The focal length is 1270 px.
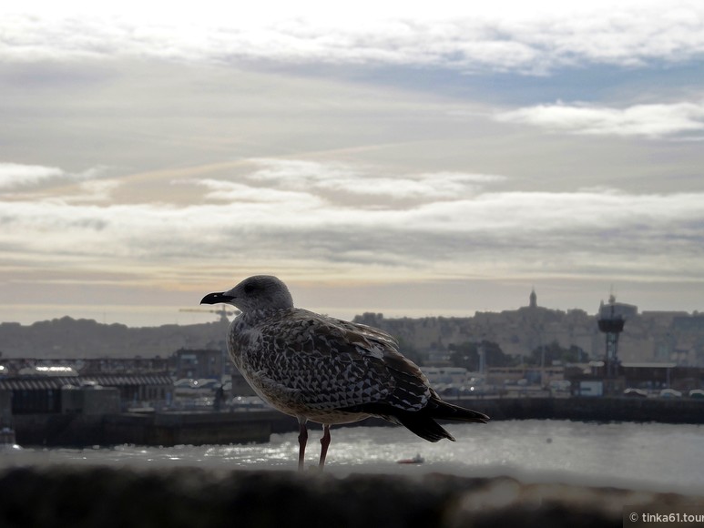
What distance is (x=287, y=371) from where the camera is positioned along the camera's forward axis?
514 centimetres

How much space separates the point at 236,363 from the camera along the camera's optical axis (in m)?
5.56

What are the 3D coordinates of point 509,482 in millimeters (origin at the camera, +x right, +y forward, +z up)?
(283, 2283, -392)

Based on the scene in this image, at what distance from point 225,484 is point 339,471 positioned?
0.32 metres

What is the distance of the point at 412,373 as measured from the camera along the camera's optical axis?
16.6ft

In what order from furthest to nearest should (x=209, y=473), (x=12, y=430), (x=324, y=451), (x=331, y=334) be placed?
1. (x=12, y=430)
2. (x=331, y=334)
3. (x=324, y=451)
4. (x=209, y=473)

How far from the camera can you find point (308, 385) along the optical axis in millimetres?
5113

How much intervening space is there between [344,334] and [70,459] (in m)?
2.37

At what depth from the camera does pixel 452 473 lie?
246cm

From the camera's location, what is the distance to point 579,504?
6.77 ft

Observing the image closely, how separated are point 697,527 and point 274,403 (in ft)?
11.3

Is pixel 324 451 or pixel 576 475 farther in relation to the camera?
pixel 324 451

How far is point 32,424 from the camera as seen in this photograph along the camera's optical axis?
78055 millimetres

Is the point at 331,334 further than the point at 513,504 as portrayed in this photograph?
Yes

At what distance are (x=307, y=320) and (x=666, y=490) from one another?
122 inches

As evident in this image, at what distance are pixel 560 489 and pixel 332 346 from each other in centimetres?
300

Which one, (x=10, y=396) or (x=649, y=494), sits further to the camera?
(x=10, y=396)

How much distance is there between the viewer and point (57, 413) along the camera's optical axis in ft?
262

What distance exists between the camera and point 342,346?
5.14 metres

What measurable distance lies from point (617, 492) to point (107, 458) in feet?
6.49

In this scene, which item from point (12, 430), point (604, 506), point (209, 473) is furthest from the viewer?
point (12, 430)

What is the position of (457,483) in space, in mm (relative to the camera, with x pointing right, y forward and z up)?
(195, 2342, -406)

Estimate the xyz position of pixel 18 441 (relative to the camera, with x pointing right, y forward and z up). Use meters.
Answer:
(-20.30, 77.30, -10.79)
